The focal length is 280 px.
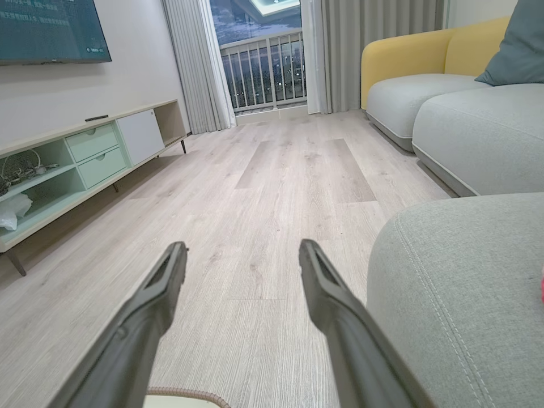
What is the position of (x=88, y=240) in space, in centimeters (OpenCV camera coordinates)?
(-89.8, 18.1, 128.8)

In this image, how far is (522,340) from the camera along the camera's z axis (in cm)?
24.3

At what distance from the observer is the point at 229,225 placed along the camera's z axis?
124.9cm

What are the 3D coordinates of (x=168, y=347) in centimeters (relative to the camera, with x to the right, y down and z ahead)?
(-26.7, 37.1, 69.8)

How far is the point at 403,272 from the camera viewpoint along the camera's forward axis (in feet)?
1.247

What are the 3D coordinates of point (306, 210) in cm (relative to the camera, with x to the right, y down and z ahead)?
(15.2, 3.0, 128.2)

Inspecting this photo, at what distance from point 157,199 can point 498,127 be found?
62.26 inches

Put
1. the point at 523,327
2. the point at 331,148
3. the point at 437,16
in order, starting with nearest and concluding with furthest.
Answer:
the point at 523,327, the point at 331,148, the point at 437,16

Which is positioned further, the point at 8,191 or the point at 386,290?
the point at 8,191

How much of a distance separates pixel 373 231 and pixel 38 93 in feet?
6.191

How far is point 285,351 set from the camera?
26.10 inches

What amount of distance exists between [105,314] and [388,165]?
152.4cm

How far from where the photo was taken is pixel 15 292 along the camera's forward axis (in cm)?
97.1

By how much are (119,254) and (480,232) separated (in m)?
1.195

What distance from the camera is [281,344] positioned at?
0.678 metres

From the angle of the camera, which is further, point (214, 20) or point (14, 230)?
point (214, 20)

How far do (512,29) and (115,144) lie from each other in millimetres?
2177

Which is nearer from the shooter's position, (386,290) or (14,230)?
(386,290)

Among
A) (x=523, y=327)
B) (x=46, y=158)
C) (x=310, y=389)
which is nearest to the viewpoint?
(x=523, y=327)

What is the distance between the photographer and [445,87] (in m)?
1.571

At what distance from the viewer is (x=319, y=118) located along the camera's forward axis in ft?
10.848

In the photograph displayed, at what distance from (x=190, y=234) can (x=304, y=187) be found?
660mm

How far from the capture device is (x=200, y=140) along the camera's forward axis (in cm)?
319.4
